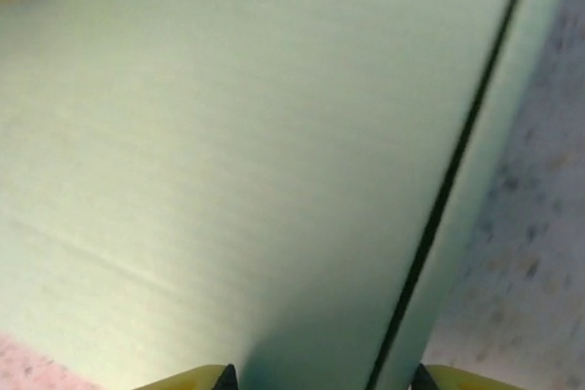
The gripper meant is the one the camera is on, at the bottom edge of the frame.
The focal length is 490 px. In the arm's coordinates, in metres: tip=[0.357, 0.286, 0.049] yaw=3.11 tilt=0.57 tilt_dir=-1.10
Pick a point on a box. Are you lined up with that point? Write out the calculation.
Box: at (216, 151)
Spot straight below the gripper: (327, 385)
Offset right in the image ≈ -0.021 m
Offset up in the image ≈ 0.046 m
Image right, in the arm's axes = (cos(yaw), sin(yaw)) = (cos(3.11), sin(3.11)) = (-1.000, 0.032)
Image up, in the arm's axes = (-sin(yaw), cos(yaw)) = (-0.032, -1.000)
Move = offset right · image right + offset up · image up = -0.021 · (-1.000, 0.032) + 0.046 · (-0.032, -1.000) = (0.020, -0.047) m
Goal = tip + move = (0.357, 0.286) + (0.020, -0.047) = (0.377, 0.239) m
Length of the move = √(0.020² + (-0.047)²) = 0.051 m
Lined up (within 0.02 m)? 0.051 ≥ 0.02, so no
